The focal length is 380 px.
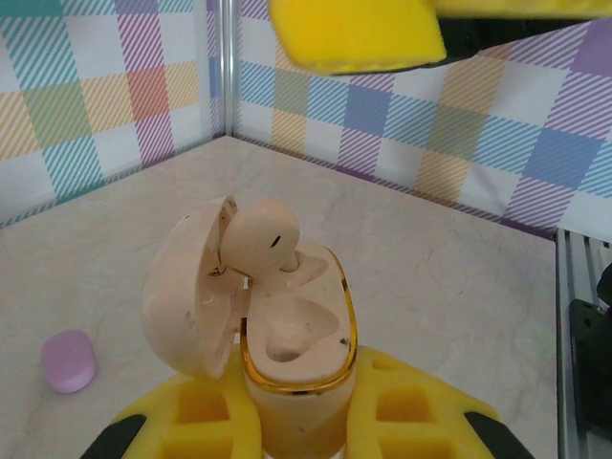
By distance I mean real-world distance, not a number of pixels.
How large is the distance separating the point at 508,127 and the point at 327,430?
2.311 feet

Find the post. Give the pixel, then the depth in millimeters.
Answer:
(227, 67), 837 millimeters

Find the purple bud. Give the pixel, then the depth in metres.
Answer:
(68,360), 0.338 metres

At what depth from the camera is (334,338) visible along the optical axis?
70mm

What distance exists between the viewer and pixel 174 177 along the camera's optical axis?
696mm

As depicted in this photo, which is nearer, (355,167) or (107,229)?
(107,229)

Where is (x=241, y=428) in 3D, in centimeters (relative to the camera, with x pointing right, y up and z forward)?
(-1.0, -3.2, 6.0)

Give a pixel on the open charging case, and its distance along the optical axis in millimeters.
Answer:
(306, 330), 73 millimeters

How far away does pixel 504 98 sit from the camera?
624 mm

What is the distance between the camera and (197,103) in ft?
2.716

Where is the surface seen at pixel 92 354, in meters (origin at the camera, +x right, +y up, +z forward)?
(-0.195, -0.116, 0.348)

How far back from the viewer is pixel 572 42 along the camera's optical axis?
55.1cm

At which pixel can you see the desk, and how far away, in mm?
(459, 277), 527 mm

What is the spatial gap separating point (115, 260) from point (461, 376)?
1.442 feet

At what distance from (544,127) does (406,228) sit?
28.1 centimetres

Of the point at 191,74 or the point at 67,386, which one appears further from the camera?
the point at 191,74

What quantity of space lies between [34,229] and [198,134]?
0.424m

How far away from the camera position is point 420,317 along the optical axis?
45.6 centimetres

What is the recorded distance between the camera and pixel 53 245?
50.7cm

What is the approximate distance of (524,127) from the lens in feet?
2.062

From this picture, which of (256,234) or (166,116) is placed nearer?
(256,234)
